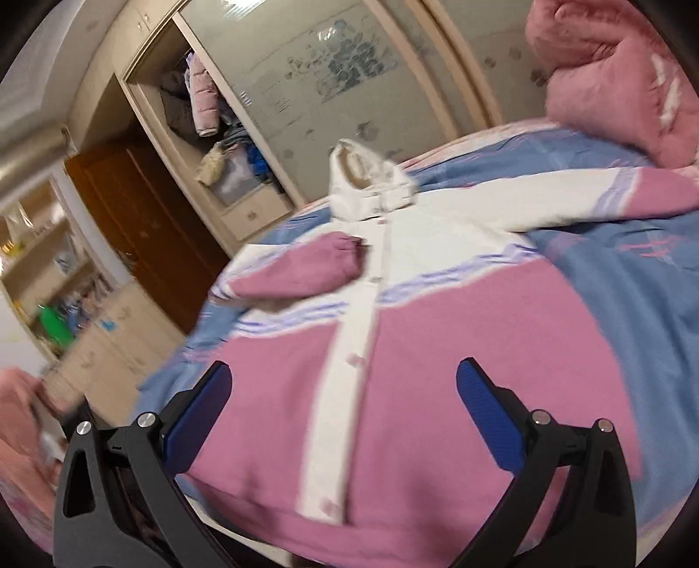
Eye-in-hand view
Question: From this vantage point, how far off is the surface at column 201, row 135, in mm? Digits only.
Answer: 1083

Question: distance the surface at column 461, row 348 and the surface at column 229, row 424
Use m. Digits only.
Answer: 0.296

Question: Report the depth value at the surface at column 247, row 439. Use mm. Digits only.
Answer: 265

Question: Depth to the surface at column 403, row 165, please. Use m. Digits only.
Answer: 0.970

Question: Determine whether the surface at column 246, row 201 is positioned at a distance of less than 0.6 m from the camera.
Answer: no

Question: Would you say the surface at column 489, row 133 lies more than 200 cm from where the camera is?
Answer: no

